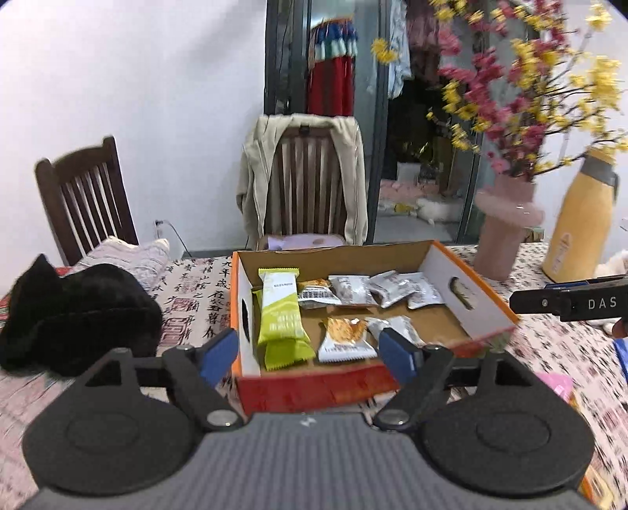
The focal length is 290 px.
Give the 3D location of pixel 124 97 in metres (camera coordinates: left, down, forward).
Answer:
(0.730, -0.644, 0.861)

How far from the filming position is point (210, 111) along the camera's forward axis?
1.42 metres

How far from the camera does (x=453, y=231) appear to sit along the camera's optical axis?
8.197 feet

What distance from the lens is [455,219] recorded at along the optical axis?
104.00 inches

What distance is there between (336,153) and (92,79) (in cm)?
99.4

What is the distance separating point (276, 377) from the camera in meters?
0.22

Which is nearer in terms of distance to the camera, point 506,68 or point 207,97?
point 506,68

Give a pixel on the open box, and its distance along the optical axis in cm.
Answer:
[467,298], 37.3 cm

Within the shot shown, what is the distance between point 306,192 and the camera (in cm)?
123.2

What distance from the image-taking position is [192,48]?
1206 mm

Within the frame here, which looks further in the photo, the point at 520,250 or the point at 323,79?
the point at 323,79

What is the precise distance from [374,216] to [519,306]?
192.6 cm

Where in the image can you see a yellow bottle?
(581, 220)

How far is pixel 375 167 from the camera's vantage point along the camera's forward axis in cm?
186.5

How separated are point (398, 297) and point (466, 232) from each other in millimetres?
2308

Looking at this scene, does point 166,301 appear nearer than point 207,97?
Yes

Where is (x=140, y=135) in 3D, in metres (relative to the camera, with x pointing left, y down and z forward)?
(0.751, -0.556, 1.069)

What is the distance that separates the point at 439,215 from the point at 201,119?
2.26 meters

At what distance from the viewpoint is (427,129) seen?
328.4 centimetres
